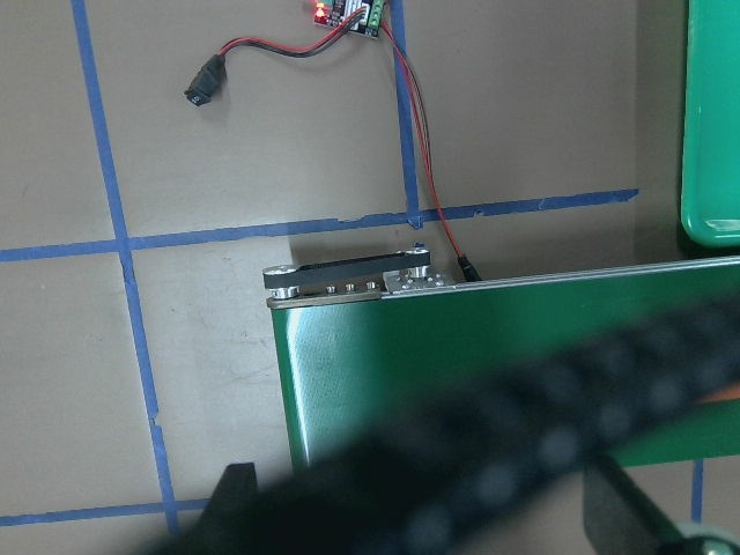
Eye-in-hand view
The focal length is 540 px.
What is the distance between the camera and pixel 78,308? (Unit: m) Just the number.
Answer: 0.447
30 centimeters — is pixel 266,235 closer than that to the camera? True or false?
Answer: false
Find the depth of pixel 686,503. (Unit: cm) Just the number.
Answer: 49.1
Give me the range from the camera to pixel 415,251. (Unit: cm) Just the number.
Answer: 40.4
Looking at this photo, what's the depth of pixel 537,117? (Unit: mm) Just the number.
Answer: 426
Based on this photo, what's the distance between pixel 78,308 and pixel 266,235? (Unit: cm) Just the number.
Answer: 17.0
